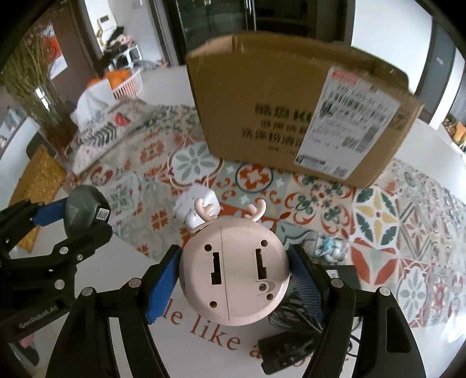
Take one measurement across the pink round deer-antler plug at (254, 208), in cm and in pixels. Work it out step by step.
Real size: about 1.2 cm
Edges: (247, 206), (264, 212)
Size in the image = sqrt((264 - 247)^2 + (212 - 206)^2) = 18 px
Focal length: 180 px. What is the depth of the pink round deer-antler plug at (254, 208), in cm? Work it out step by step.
Depth = focal length * real size / size in the image = 180 * 1.2 / 18 = 12.0 cm
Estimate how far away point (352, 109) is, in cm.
12.2
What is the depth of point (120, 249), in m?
0.203
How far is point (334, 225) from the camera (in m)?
0.192
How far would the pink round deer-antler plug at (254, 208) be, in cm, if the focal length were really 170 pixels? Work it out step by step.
Depth = focal length * real size / size in the image = 170 * 1.2 / 18 = 11.3 cm
